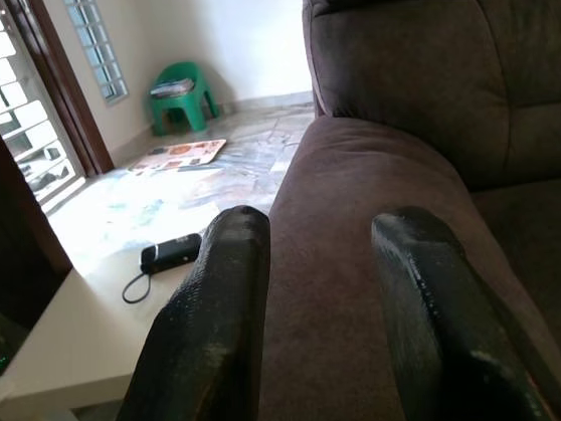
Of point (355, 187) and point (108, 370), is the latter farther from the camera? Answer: Yes
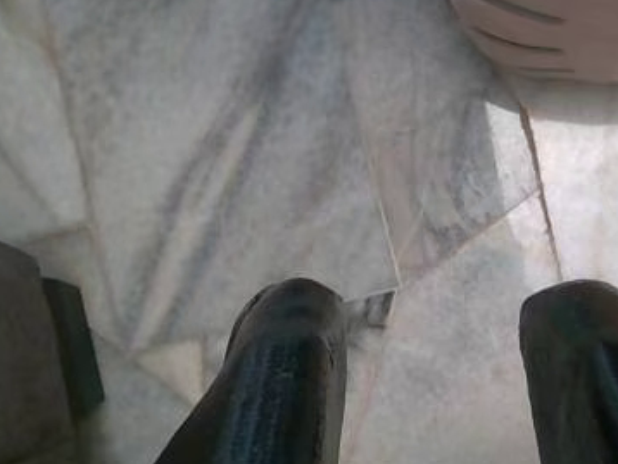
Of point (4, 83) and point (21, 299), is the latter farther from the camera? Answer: No
